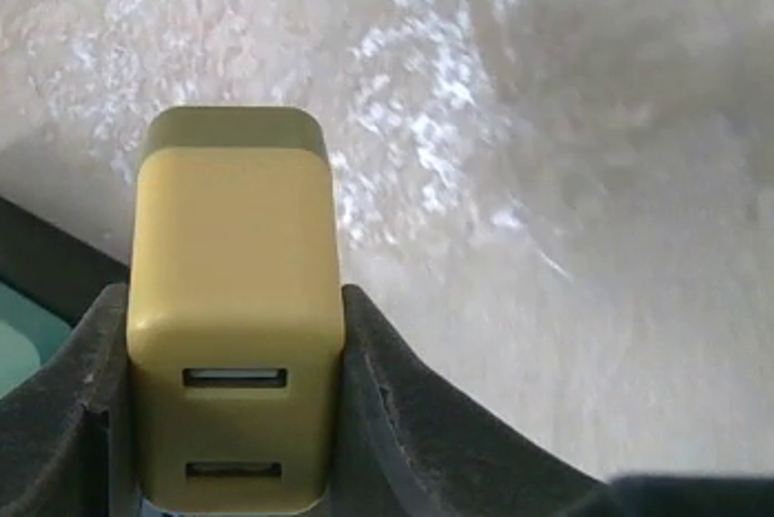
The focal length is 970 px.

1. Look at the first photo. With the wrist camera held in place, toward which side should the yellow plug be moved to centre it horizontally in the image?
Right.
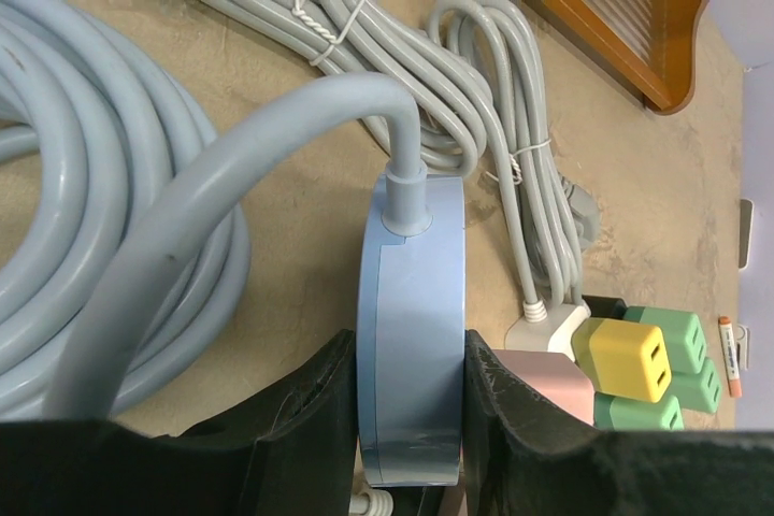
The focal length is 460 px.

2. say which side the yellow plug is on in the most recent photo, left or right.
Right.
